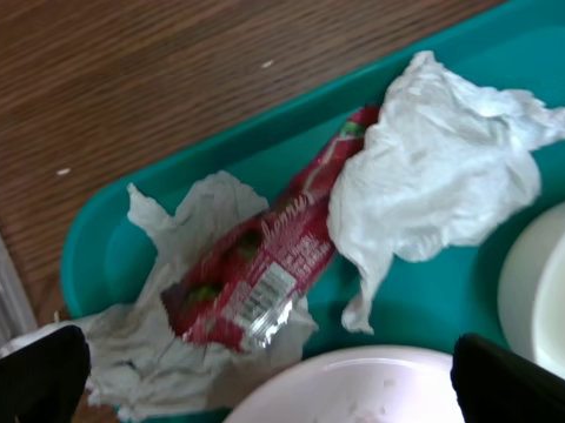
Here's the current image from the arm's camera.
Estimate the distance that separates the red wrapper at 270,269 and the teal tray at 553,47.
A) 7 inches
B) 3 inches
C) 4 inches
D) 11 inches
A

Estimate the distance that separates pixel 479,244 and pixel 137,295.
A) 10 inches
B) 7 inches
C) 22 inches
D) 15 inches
B

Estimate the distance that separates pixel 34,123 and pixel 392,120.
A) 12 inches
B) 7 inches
B

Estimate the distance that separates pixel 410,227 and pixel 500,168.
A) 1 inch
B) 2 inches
B

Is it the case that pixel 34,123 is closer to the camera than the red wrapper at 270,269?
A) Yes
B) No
B

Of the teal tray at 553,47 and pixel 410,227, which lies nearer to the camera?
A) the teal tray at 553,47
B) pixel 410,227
B

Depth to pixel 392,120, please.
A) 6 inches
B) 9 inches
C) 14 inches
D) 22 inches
A

